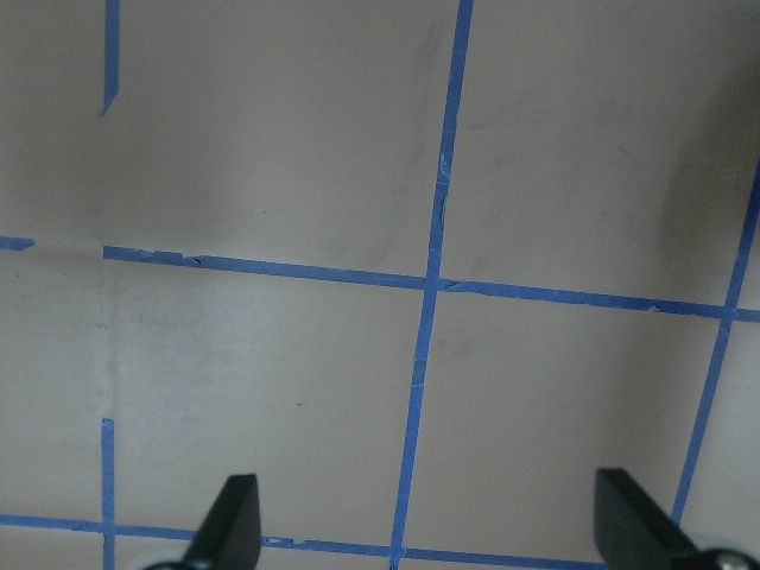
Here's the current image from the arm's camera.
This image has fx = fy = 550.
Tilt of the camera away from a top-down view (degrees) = 13
